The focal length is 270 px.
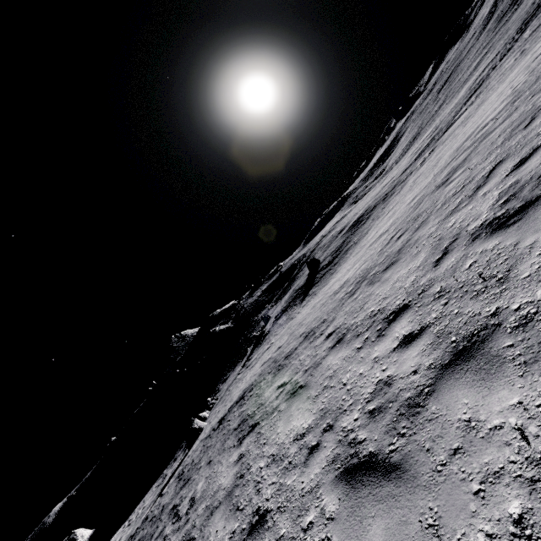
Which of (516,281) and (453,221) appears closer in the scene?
(516,281)

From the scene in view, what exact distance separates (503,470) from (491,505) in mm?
241

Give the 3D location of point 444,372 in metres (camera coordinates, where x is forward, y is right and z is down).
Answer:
(3.02, 1.94, 1.14)

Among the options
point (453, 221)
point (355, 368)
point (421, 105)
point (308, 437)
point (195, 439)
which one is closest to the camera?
point (308, 437)

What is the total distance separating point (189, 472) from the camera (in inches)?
487

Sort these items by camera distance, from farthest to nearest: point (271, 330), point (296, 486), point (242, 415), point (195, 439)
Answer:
1. point (271, 330)
2. point (195, 439)
3. point (242, 415)
4. point (296, 486)

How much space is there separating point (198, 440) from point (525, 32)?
35.2 meters

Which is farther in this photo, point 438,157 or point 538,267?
point 438,157

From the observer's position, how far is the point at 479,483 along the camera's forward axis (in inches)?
77.3

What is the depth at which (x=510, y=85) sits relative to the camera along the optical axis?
1147cm

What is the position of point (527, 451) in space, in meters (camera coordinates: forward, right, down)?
(1.85, 1.76, 1.24)

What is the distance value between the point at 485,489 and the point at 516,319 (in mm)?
1594

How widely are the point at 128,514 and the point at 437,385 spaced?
4273 centimetres

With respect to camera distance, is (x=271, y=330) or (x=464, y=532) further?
(x=271, y=330)

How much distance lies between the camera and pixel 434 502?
7.03 ft

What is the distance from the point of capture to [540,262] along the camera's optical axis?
2.93 metres

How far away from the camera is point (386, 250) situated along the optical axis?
934 centimetres

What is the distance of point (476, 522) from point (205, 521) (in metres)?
6.50

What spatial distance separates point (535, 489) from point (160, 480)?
3730cm

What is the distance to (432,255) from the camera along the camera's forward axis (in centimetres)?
562

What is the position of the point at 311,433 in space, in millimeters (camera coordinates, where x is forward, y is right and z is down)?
(4699, 712, 2827)

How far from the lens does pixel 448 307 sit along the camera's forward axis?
12.6 feet

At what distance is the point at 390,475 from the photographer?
2672mm
